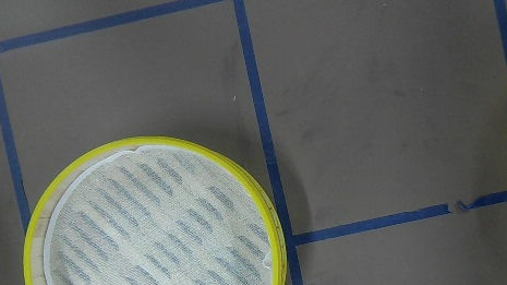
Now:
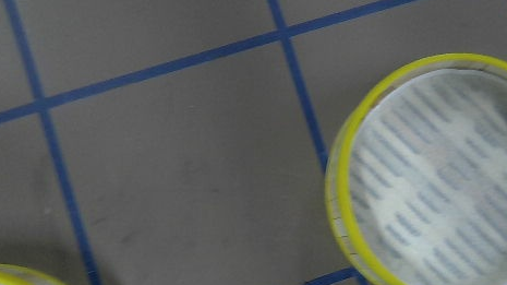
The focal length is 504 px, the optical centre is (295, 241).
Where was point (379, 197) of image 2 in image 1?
out of view
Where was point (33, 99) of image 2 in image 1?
out of view
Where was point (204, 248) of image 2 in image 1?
[383, 151]
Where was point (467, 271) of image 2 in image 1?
out of view
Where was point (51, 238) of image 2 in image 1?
[237, 126]
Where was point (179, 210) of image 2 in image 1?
[362, 109]
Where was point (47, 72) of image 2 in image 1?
out of view
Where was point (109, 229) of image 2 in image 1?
[292, 123]
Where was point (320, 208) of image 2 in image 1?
[504, 121]
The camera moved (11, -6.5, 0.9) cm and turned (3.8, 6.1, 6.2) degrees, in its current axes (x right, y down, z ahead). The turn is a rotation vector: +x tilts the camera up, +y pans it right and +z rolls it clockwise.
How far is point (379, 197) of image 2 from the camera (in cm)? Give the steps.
Same point in image 1: out of view, so can't triangulate
Depth ≈ 47.2 cm
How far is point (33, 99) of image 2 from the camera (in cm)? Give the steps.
Same point in image 1: out of view, so can't triangulate
Depth ≈ 46.7 cm
